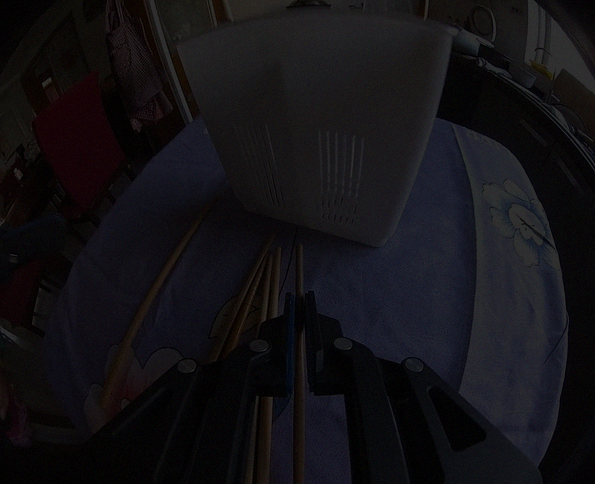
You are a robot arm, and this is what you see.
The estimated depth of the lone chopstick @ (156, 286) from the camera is 17.1 cm.
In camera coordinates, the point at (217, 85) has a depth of 9.6 cm.
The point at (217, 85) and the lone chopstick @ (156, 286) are 16.3 cm apart.
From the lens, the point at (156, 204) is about 23.0 cm away.
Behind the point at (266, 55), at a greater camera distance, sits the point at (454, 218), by 10.5 cm.
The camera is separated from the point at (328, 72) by 7.3 cm.
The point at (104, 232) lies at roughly 22.1 cm from the camera.
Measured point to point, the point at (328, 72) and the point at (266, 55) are 2.9 cm apart.
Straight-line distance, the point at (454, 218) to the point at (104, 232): 40.2 cm.
